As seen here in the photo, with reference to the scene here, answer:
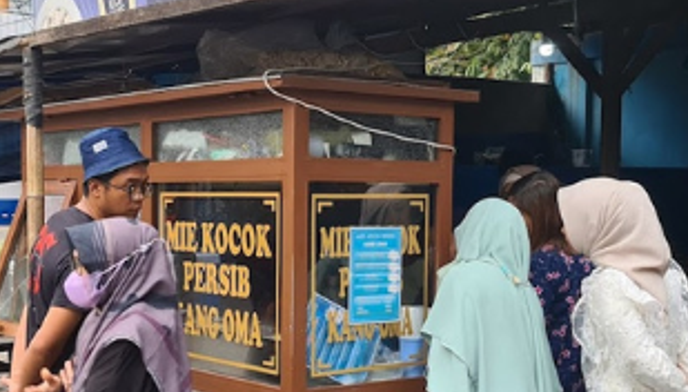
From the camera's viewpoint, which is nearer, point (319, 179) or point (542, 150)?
point (319, 179)

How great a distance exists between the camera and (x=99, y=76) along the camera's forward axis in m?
5.39

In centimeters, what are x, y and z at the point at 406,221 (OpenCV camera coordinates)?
(23, 10, 379)

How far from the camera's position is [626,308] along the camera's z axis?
10.8 ft

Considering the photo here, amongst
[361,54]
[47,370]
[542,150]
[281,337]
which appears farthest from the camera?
[542,150]

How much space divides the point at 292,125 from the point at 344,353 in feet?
2.71

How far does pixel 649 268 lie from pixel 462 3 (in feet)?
5.75

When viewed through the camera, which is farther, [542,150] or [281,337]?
[542,150]

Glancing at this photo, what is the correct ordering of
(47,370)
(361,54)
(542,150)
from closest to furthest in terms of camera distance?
(47,370)
(361,54)
(542,150)

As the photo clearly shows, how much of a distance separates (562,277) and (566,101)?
174 inches

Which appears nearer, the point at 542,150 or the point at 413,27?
the point at 413,27

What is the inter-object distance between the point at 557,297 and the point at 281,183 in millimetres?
1182

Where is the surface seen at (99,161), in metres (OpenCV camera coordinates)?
(-0.79, -0.11, 3.22)

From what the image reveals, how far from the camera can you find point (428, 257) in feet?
12.6

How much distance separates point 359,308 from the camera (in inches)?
142

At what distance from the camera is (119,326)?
9.05 feet

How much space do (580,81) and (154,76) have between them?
3819mm

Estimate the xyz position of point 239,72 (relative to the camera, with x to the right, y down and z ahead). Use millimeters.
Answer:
(-405, -474, 3894)

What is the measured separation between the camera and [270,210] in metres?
3.52

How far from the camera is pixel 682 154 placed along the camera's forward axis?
23.9ft

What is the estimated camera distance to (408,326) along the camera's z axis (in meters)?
3.78

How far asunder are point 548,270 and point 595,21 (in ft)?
8.34

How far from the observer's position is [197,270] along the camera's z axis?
12.8 feet
